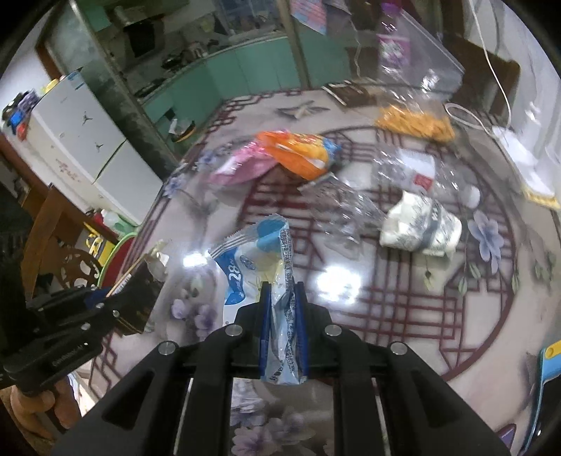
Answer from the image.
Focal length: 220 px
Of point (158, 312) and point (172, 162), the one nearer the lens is point (158, 312).
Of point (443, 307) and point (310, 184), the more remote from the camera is point (310, 184).
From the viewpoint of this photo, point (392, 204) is 26.4cm away.
